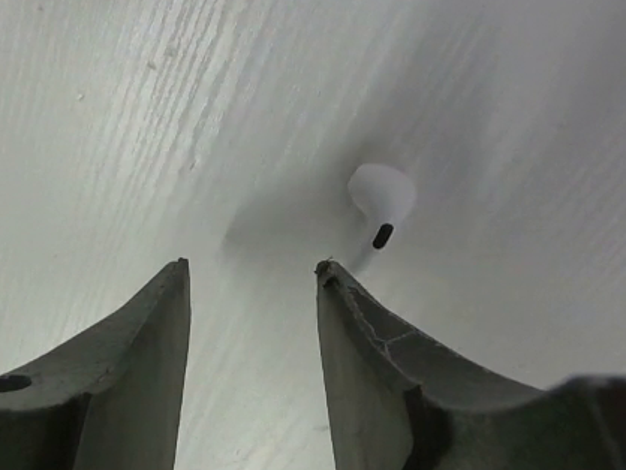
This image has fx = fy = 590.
Operator: Estimate depth: the spot at pixel (x=171, y=398).
Robot: 117 mm
Operator: Find the distance between the spot at pixel (x=213, y=359) and the camera.
Robot: 183 mm
Operator: Which one is less deep in the scene, the spot at pixel (x=328, y=324) or the spot at pixel (x=237, y=433)?
Robot: the spot at pixel (x=328, y=324)
